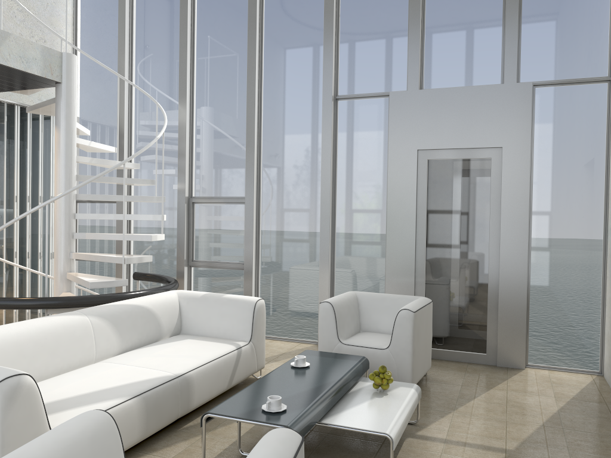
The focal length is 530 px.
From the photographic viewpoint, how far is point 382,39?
5.55m

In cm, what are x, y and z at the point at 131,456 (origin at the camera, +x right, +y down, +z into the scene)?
(-100, 131, 305)

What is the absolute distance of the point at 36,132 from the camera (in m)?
6.62

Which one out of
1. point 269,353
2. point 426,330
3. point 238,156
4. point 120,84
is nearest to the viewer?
point 426,330

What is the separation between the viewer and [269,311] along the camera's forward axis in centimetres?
607

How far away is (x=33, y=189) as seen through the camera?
6.64 metres

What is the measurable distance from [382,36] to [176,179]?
2930 mm

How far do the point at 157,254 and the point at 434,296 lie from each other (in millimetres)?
3416

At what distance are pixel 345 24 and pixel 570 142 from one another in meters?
2.58

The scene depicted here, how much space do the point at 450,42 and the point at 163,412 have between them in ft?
14.2

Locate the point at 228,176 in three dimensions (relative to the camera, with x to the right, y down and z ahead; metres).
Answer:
(-0.90, -0.62, 6.24)

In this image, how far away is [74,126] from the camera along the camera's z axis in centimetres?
537

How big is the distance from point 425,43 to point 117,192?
161 inches

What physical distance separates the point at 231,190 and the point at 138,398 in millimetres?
3506

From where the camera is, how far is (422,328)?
4.33 meters

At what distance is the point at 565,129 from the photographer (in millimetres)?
4939

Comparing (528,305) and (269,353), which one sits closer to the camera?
(528,305)

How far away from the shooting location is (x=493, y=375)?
4.78m

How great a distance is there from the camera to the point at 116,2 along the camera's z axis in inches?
267

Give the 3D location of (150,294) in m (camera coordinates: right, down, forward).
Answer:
(-1.44, 0.61, 4.93)

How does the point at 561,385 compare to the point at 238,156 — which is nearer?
the point at 561,385

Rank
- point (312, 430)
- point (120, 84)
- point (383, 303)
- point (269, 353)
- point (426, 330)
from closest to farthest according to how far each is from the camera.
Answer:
point (312, 430), point (426, 330), point (383, 303), point (269, 353), point (120, 84)
